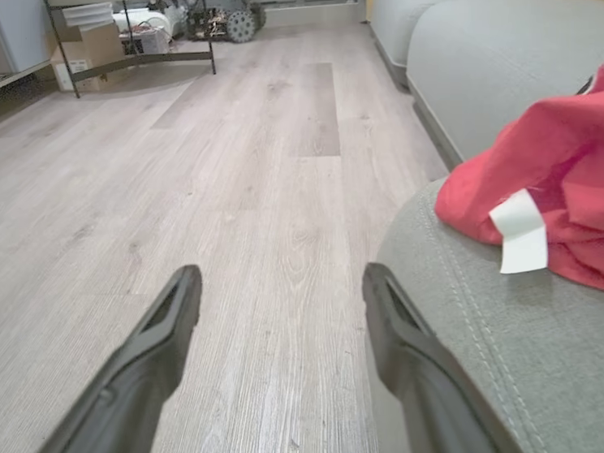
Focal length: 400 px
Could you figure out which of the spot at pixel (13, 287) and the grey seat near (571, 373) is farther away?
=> The spot at pixel (13, 287).
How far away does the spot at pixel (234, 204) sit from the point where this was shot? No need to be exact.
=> Roughly 108cm.
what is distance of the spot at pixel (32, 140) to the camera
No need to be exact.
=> Roughly 157cm.
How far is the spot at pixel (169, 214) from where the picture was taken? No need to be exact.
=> Roughly 105cm.
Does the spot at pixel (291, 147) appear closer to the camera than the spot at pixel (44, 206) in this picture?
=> No.
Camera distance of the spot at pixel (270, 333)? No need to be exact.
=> Roughly 71cm.
